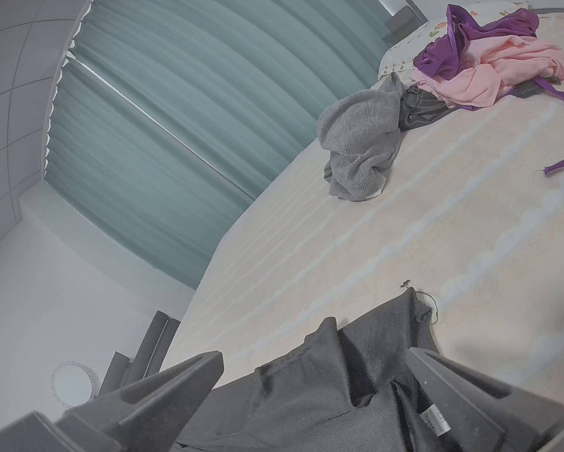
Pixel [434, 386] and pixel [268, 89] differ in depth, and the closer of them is pixel [434, 386].
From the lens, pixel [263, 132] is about 143.6 centimetres away.
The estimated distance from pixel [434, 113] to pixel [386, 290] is 33.5 centimetres.
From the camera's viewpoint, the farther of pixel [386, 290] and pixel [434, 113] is pixel [434, 113].
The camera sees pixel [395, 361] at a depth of 10.3 centimetres.
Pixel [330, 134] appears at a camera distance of 34.5 centimetres.
